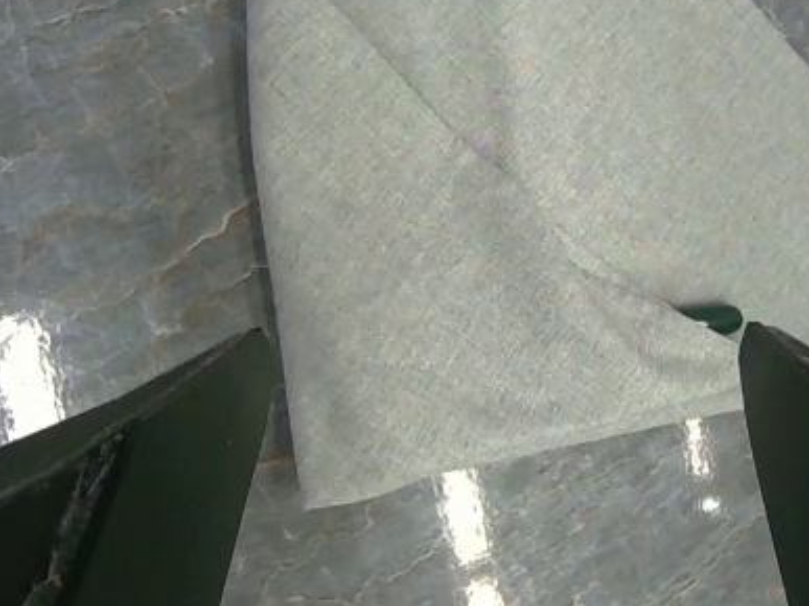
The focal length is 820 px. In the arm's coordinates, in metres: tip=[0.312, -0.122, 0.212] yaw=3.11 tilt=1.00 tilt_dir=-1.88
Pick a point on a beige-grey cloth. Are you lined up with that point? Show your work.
Beige-grey cloth: pixel (536, 134)
Where the gripper would land if lowered straight down: (328, 320)
Error right in the picture ≈ 0.096 m
Error up in the picture ≈ 0.082 m
Picture right, in the arm's axes = (cos(yaw), sin(yaw)) = (cos(3.11), sin(3.11)) = (-1.000, 0.032)
Picture up, in the arm's axes = (-sin(yaw), cos(yaw)) = (-0.032, -1.000)
Move = error right × picture right + error up × picture up = 0.096 × (-1.000, 0.032) + 0.082 × (-0.032, -1.000) = (-0.099, -0.079) m
New position = tip + move = (0.312, -0.122) + (-0.099, -0.079) = (0.213, -0.201) m
Distance to move = √((-0.099)² + (-0.079)²) = 0.127 m
Lined up (within 0.02 m)? 0.127 ≥ 0.02, so no
